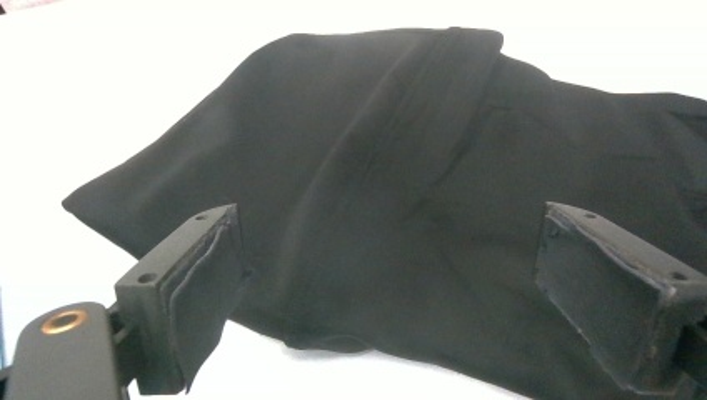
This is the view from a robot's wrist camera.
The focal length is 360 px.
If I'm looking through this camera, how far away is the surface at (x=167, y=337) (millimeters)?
I'd say 66mm.

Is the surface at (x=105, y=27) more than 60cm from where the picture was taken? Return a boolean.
false

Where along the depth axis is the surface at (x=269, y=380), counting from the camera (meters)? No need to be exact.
It's 0.14m away.

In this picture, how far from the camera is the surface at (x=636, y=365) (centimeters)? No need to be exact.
The surface at (x=636, y=365) sits about 7cm away.

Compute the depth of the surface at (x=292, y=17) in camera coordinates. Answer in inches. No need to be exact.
Roughly 10in from the viewpoint.

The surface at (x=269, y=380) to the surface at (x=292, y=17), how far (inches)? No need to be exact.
9in

